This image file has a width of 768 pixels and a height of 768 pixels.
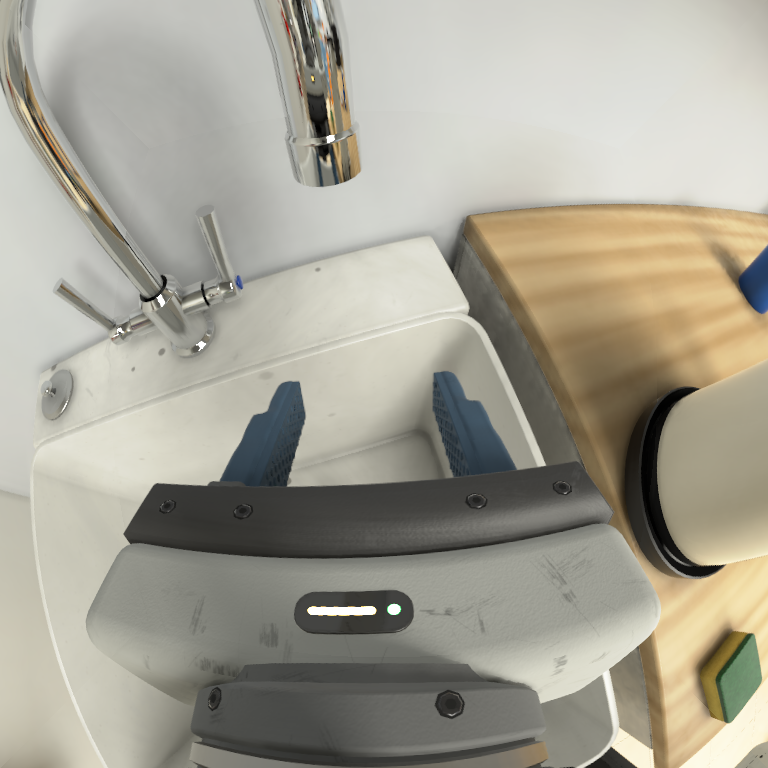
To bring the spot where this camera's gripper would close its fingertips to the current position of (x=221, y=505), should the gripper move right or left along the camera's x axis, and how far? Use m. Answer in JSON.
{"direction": "left", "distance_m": 0.029}

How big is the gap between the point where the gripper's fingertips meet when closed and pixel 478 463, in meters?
0.076

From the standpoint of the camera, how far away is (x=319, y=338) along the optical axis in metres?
0.316

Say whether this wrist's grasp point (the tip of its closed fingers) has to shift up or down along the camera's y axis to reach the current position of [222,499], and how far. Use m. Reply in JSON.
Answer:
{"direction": "down", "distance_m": 0.022}

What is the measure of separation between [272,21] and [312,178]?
2.20 inches

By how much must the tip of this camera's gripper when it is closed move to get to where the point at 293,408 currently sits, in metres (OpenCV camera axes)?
(-0.030, 0.005, -0.023)

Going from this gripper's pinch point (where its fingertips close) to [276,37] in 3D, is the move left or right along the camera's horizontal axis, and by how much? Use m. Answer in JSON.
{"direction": "left", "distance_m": 0.021}

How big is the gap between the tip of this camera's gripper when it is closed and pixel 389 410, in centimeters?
32.4

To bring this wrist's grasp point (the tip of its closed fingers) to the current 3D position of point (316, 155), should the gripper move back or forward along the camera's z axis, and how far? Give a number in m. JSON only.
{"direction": "back", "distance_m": 0.072}

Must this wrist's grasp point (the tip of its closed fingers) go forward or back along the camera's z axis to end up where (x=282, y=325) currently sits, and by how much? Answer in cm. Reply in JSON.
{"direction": "forward", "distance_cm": 16.0}

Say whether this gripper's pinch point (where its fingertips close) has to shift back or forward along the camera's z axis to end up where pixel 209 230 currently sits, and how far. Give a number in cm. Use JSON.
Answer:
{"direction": "forward", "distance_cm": 5.2}

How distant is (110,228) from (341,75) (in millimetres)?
207

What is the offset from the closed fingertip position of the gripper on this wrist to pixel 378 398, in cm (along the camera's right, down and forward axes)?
(0.1, 1.3, 27.5)

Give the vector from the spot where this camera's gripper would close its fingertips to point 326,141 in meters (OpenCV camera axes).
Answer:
(-0.010, -0.080, -0.076)

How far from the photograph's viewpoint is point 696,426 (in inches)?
6.99

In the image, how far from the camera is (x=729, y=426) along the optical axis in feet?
0.473

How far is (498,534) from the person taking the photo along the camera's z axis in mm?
60

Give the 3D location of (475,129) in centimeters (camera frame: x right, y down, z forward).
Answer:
(8.5, -23.6, 25.5)

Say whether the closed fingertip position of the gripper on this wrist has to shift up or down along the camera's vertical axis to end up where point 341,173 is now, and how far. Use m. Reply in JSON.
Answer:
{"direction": "up", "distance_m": 0.075}
